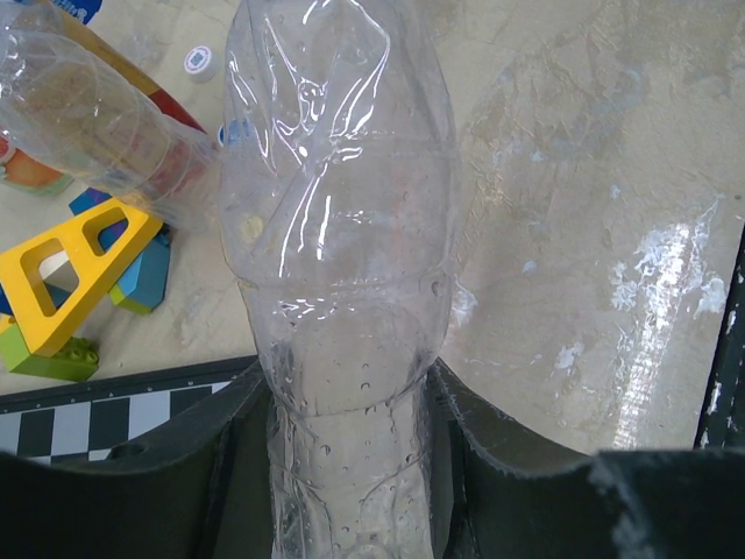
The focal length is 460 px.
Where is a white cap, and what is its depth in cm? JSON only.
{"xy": [200, 63], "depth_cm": 40.3}
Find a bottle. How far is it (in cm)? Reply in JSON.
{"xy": [71, 111], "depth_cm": 22.0}
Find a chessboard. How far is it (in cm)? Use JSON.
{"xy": [52, 425], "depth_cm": 34.4}
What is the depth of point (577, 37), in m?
0.314
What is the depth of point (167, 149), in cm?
27.2
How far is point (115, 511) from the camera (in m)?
0.049
